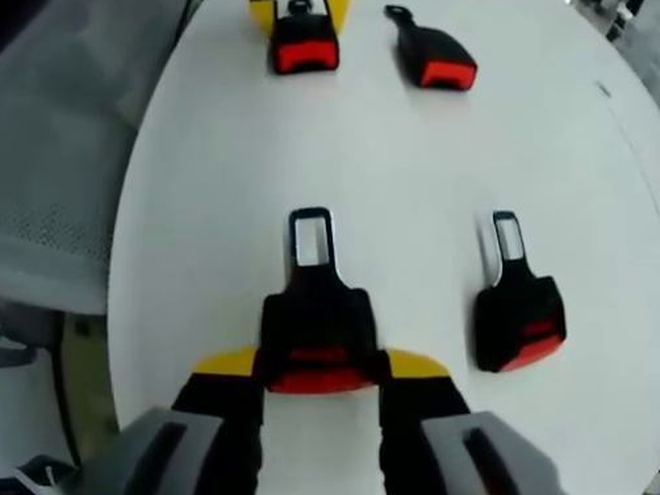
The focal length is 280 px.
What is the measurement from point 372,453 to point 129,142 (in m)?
0.30

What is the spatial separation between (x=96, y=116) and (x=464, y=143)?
299mm

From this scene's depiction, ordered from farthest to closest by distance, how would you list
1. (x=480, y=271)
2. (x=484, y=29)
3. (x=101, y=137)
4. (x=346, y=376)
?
(x=484, y=29), (x=101, y=137), (x=480, y=271), (x=346, y=376)

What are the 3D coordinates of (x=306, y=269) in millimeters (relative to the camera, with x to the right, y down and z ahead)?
(-11, 11, 135)

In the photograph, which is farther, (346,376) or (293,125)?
(293,125)

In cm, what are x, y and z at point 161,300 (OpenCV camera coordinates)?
(-9.7, 3.2, 13.9)

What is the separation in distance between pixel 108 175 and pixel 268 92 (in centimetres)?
14.9

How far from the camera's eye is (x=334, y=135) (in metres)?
0.17

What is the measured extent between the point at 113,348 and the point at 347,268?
0.15 m

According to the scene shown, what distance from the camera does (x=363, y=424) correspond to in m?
0.12

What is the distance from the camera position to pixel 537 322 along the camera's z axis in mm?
106

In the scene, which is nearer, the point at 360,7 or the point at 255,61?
the point at 255,61

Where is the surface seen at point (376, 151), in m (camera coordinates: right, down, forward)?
(0.030, -0.059, 0.165)

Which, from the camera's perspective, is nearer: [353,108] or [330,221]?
[330,221]

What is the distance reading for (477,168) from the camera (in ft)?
0.54

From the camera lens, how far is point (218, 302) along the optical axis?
0.14m

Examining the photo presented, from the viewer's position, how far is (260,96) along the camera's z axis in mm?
180

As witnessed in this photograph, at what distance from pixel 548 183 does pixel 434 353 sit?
15.7 cm

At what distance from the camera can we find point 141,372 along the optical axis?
12.6 centimetres

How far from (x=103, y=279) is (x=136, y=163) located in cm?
8.9

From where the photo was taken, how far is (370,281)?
5.64 inches

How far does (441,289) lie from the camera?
5.59 inches

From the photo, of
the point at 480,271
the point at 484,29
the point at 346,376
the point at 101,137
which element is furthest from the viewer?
the point at 484,29
